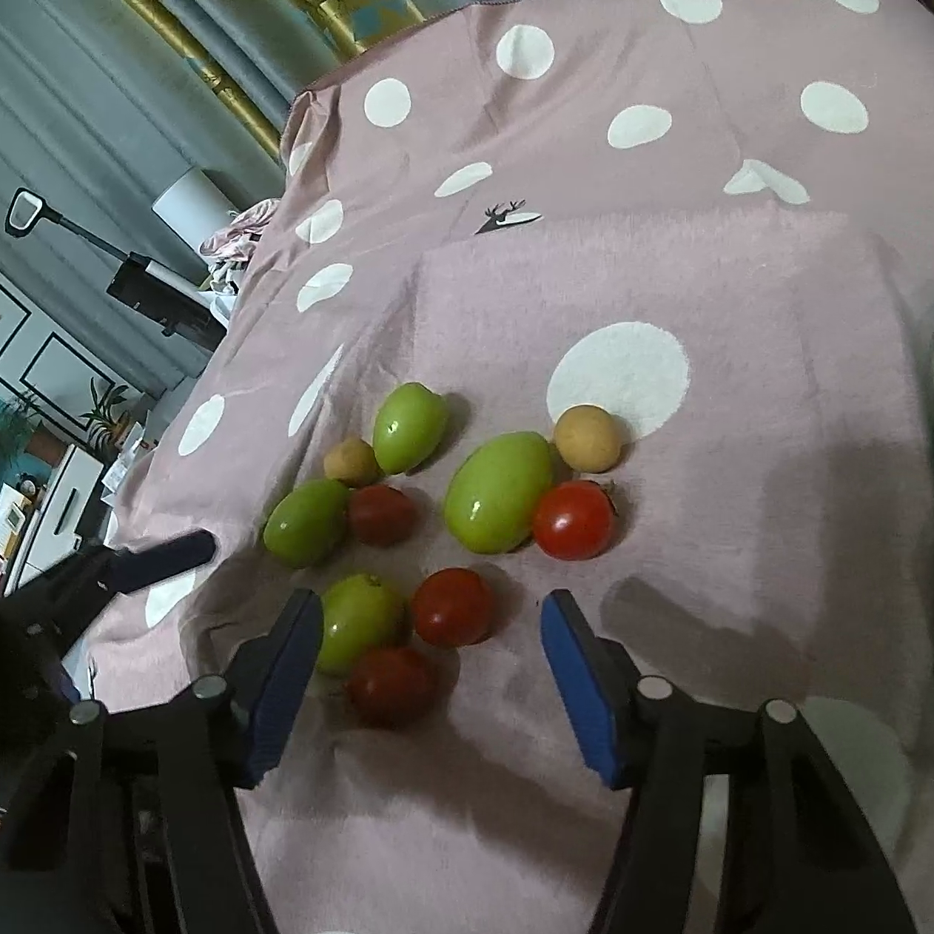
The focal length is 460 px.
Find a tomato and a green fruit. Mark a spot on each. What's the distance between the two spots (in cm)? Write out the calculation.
Tomato: pixel (453, 606), depth ≈ 15.1 cm
Green fruit: pixel (490, 502), depth ≈ 15.8 cm
Difference in the image plane ≈ 3.7 cm
Depth difference = 15.8 - 15.1 = 0.7 cm
Total distance = sqrt(difference in the image plane^2 + depth difference^2) = sqrt(3.7^2 + 0.7^2) = 3.8 cm
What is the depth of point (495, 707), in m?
0.144
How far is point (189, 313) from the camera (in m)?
1.196
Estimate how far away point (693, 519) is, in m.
0.137
